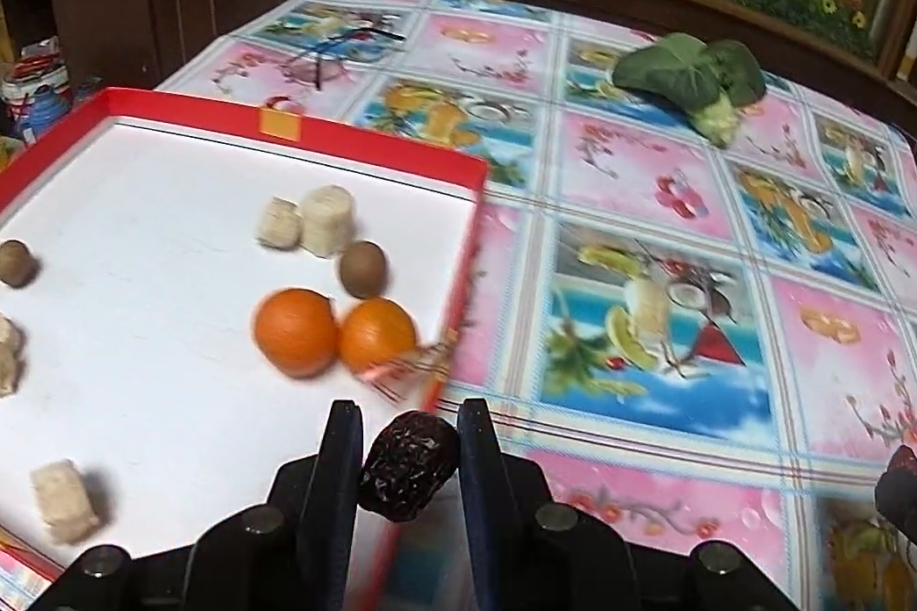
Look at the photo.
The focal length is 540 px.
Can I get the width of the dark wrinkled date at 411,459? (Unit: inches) My estimate is 0.7 inches.
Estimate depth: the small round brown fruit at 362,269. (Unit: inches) It's about 9.1 inches away.
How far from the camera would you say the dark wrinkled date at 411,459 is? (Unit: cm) Its depth is about 11.4 centimetres.
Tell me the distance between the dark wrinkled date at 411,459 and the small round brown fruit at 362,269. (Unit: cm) Straight line: 12.7 centimetres.
